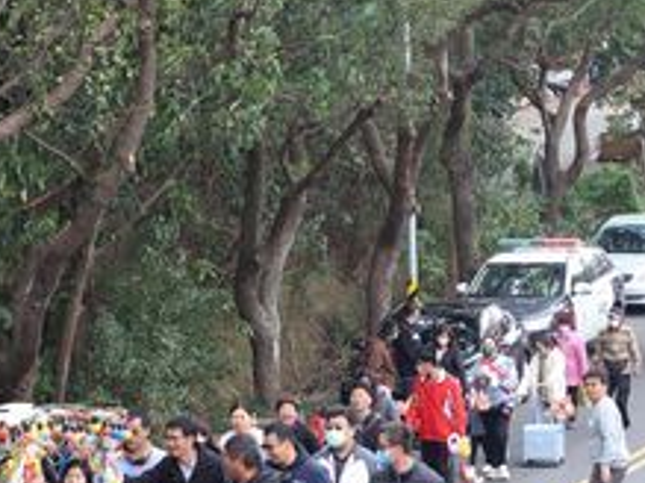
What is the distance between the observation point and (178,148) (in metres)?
28.2

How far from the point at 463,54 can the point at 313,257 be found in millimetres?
3874

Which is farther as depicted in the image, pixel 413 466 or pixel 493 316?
pixel 493 316

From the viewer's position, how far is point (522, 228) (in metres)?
48.4

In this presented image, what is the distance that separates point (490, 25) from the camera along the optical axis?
4056cm

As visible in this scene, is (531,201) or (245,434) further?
(531,201)

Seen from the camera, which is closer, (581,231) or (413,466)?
(413,466)

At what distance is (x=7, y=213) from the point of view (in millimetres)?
27293

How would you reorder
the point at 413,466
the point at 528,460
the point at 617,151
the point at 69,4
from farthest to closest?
the point at 617,151 → the point at 528,460 → the point at 69,4 → the point at 413,466

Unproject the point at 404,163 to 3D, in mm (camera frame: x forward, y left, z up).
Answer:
(35541, -1150, 1088)

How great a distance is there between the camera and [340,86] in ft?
94.9

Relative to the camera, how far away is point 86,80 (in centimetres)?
2537

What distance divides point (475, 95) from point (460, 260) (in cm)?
371

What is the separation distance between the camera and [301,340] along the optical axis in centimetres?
3871

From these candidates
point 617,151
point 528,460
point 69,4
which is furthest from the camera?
point 617,151

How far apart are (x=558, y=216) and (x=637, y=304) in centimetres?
604

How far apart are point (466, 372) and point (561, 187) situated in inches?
829

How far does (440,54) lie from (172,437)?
63.2 ft

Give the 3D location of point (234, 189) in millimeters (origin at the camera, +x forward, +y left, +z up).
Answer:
(34645, 1199, 700)

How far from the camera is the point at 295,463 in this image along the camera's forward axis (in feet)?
54.9

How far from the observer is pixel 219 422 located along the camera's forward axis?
3308 cm

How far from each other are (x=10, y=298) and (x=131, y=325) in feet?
7.69

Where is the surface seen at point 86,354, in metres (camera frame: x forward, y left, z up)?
(30.88, 2.85, -1.37)
